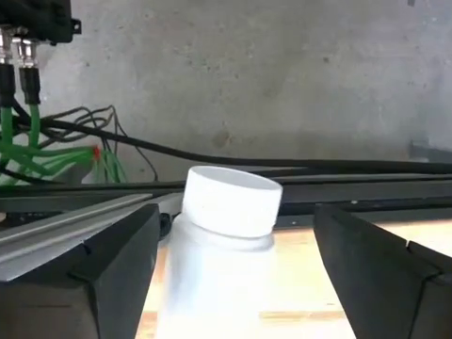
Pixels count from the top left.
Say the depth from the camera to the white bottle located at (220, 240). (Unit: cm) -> 11.2 centimetres
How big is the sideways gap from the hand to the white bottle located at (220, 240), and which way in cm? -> Left 0.9 centimetres
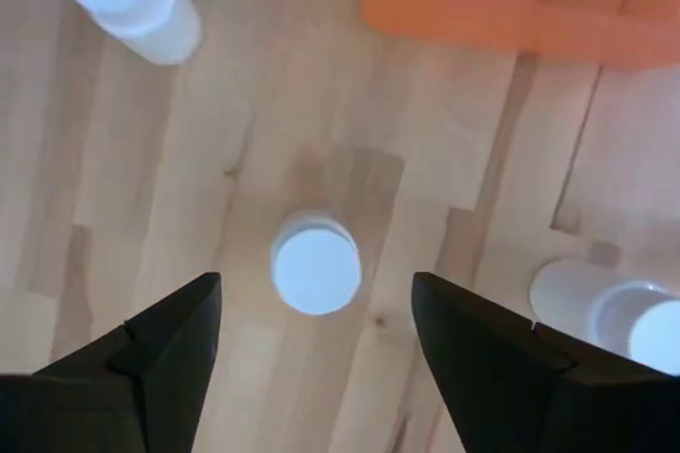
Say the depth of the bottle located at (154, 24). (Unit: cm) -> 17.4 centimetres
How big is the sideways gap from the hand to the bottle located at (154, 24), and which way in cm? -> Left 6.7 centimetres
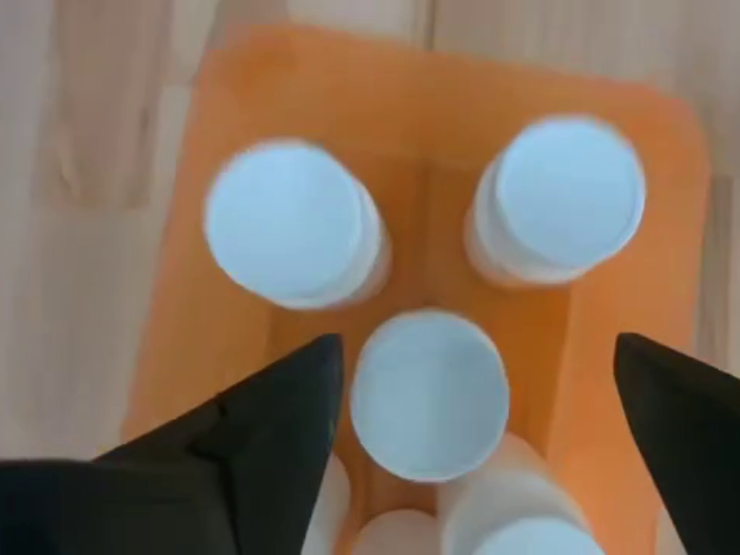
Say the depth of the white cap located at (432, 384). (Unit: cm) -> 11.0 centimetres
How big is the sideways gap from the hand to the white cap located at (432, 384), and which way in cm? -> Left 1.3 centimetres
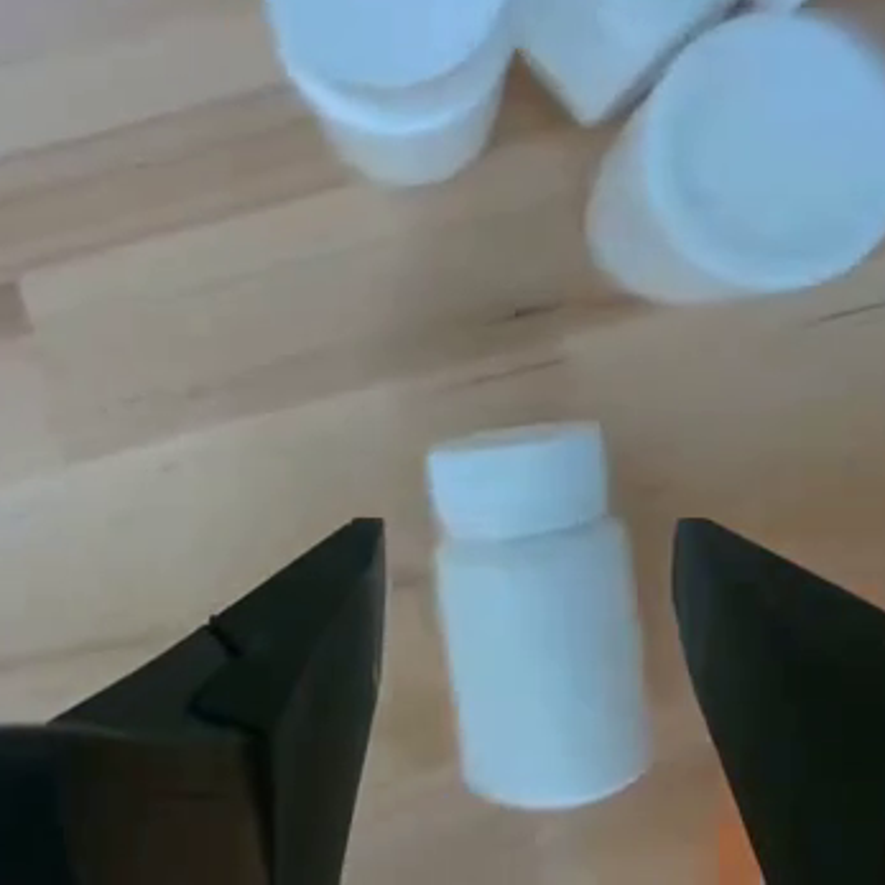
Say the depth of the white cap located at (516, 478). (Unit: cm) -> 15.5 centimetres
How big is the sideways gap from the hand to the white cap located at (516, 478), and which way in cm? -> Left 0.1 centimetres
